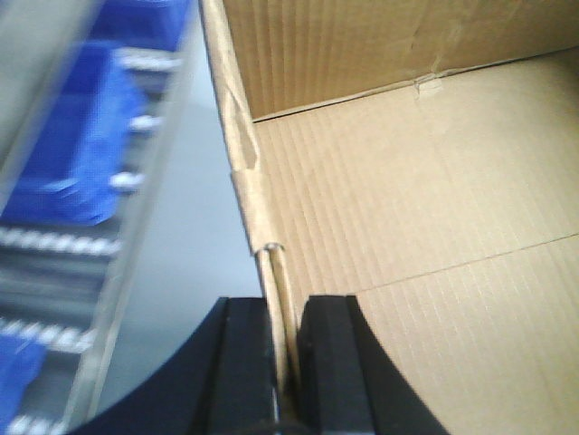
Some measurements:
The camera sees the carton at pixel (389, 172) at a depth of 0.319 m.
From the lens, point (280, 15) is about 0.256 m away.
The range from the camera to point (275, 272) is 0.107 m.
The distance from the camera to point (335, 87) is 0.329 m.
Point (574, 368) is at a depth of 0.276 m.
